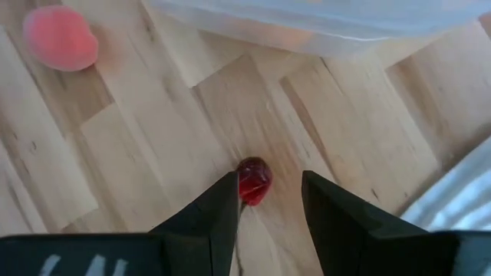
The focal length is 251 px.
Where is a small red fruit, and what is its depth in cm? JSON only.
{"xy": [254, 180], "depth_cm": 12.7}
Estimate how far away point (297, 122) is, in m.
0.130
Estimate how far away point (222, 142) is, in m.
0.138
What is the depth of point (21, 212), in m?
0.166
